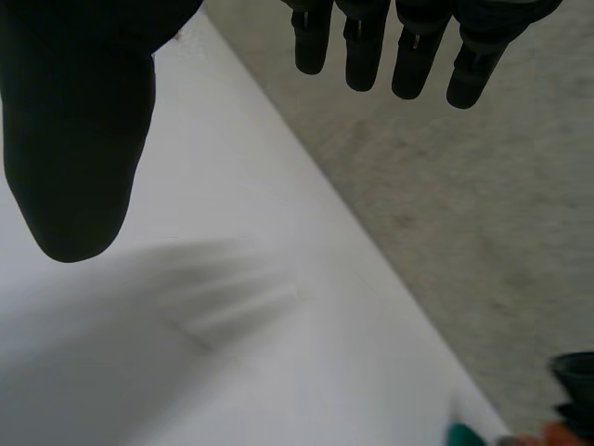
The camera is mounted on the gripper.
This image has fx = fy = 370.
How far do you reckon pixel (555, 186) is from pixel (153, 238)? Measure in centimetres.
roughly 58.6 centimeters

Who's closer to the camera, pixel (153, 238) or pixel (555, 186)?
pixel (153, 238)

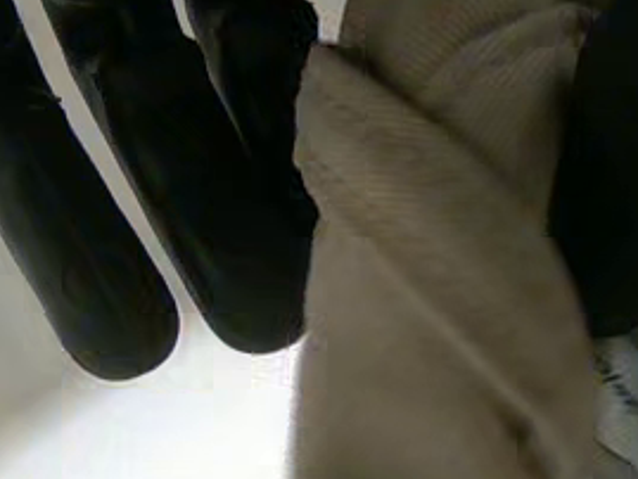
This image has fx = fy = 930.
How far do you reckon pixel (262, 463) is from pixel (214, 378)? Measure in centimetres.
roughly 12.4 centimeters

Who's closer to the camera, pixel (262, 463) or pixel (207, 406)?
pixel (262, 463)

